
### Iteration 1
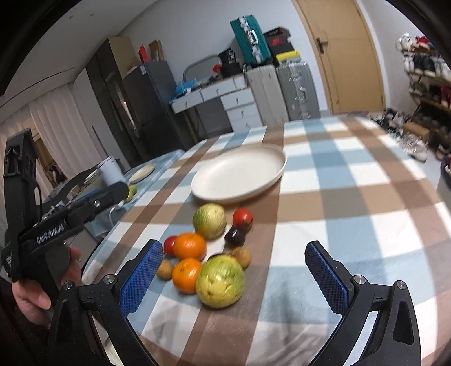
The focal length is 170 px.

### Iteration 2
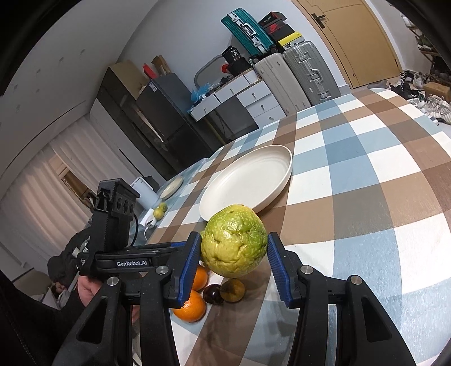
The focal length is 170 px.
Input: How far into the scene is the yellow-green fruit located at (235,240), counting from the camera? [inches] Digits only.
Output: 4.1
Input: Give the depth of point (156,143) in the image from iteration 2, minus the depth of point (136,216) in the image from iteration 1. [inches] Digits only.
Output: 84.0
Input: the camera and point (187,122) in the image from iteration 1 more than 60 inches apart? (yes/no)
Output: yes
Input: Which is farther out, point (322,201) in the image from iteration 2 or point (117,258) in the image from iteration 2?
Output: point (322,201) in the image from iteration 2
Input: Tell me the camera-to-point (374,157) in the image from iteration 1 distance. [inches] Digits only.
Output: 9.9
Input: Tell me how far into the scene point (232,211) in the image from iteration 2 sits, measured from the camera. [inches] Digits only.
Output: 4.7
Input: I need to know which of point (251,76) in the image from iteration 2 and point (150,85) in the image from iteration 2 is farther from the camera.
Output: point (150,85) in the image from iteration 2
